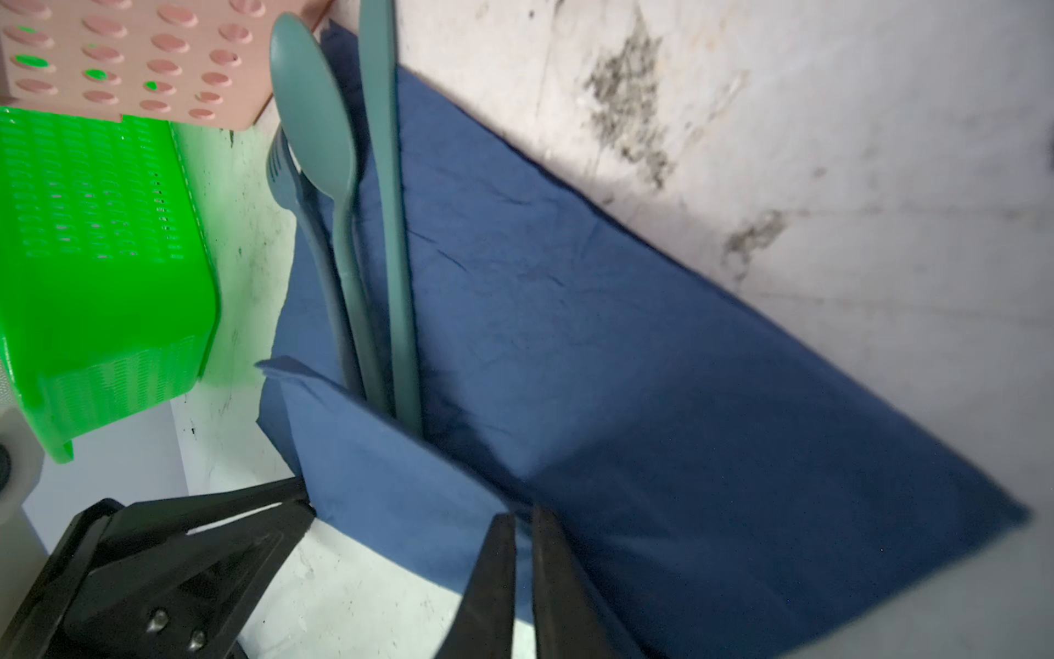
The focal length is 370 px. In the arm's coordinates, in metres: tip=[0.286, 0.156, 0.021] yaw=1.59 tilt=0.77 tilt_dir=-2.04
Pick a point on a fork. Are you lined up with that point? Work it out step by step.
Fork: at (287, 184)
Spot straight below the gripper: (516, 530)
Offset right in the picture ~ -0.104 m
Offset up in the picture ~ 0.091 m
Picture right, in the arm's axes = (cos(yaw), sin(yaw)) = (cos(1.59), sin(1.59)) = (-0.019, 1.000)
Picture up, in the arm's axes = (-sin(yaw), cos(yaw)) = (-1.000, -0.019)
Move = offset right * picture right + offset up * picture up = -0.104 * (-0.019, 1.000) + 0.091 * (-1.000, -0.019) = (-0.089, -0.106) m
New position = tip + move = (0.286, 0.156) + (-0.089, -0.106) = (0.197, 0.050) m
Length of the move = sqrt((-0.089)**2 + (-0.106)**2) = 0.138 m
Lined up (within 0.02 m)? 0.138 >= 0.02, so no
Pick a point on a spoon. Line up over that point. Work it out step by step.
Spoon: at (316, 124)
Spot straight below the gripper: (516, 530)
Offset right in the picture ~ -0.079 m
Offset up in the picture ~ 0.107 m
Picture right, in the arm's axes = (cos(yaw), sin(yaw)) = (cos(1.59), sin(1.59)) = (-0.019, 1.000)
Picture up, in the arm's axes = (-sin(yaw), cos(yaw)) = (-1.000, -0.019)
Move = offset right * picture right + offset up * picture up = -0.079 * (-0.019, 1.000) + 0.107 * (-1.000, -0.019) = (-0.105, -0.081) m
New position = tip + move = (0.286, 0.156) + (-0.105, -0.081) = (0.181, 0.075) m
Length of the move = sqrt((-0.105)**2 + (-0.081)**2) = 0.133 m
Lined up already (within 0.02 m)? 0.133 >= 0.02, so no
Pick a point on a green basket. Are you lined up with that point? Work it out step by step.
Green basket: at (107, 282)
Spot straight below the gripper: (516, 530)
Offset right in the picture ~ -0.283 m
Offset up in the picture ~ 0.053 m
Picture right, in the arm's axes = (cos(yaw), sin(yaw)) = (cos(1.59), sin(1.59)) = (-0.019, 1.000)
Picture up, in the arm's axes = (-sin(yaw), cos(yaw)) = (-1.000, -0.019)
Move = offset right * picture right + offset up * picture up = -0.283 * (-0.019, 1.000) + 0.053 * (-1.000, -0.019) = (-0.048, -0.284) m
New position = tip + move = (0.286, 0.156) + (-0.048, -0.284) = (0.238, -0.128) m
Length of the move = sqrt((-0.048)**2 + (-0.284)**2) = 0.288 m
Lined up (within 0.02 m)? 0.288 >= 0.02, so no
